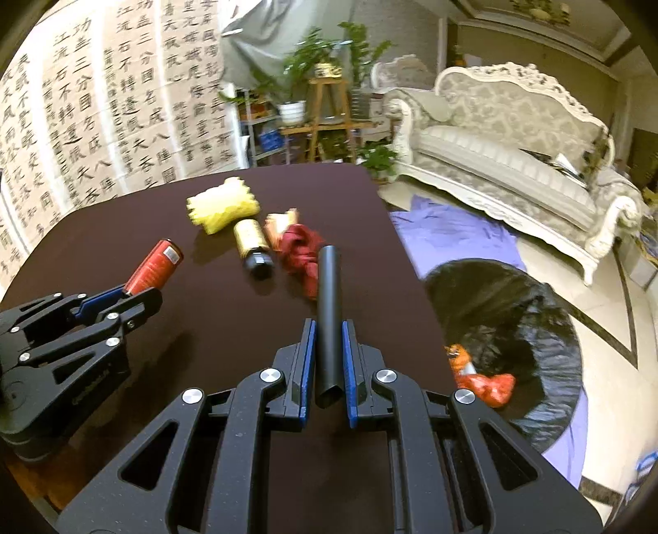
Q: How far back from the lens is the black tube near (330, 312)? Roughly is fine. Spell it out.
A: one hundred twenty-three millimetres
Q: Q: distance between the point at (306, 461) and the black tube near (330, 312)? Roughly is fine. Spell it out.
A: eighty-eight millimetres
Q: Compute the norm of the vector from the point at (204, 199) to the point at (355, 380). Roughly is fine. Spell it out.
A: two hundred forty-three millimetres
